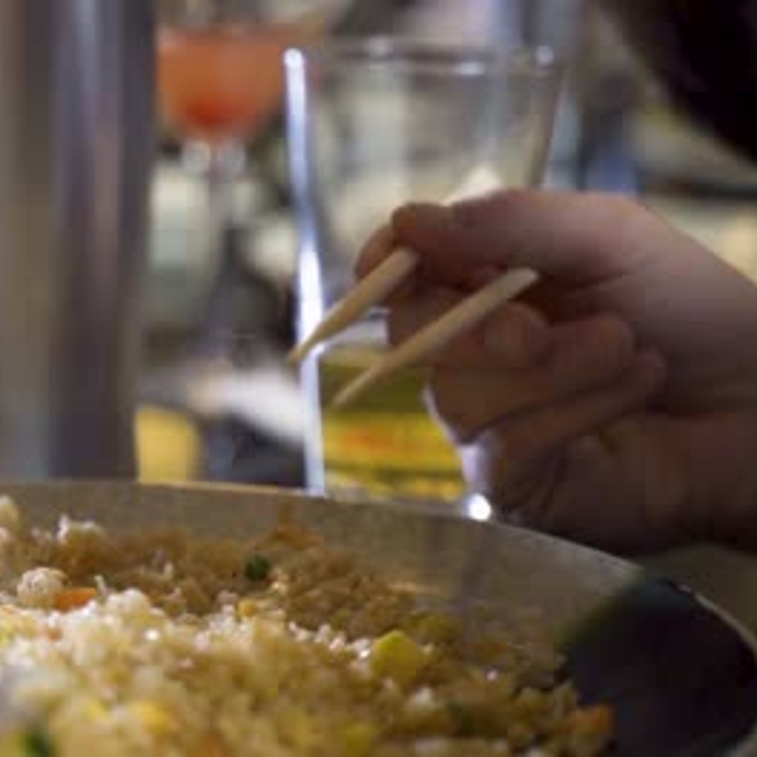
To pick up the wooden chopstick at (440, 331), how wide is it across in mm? 6 mm
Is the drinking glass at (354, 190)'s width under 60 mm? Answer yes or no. no
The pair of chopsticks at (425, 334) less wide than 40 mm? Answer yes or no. yes
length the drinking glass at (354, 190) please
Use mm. 140 mm
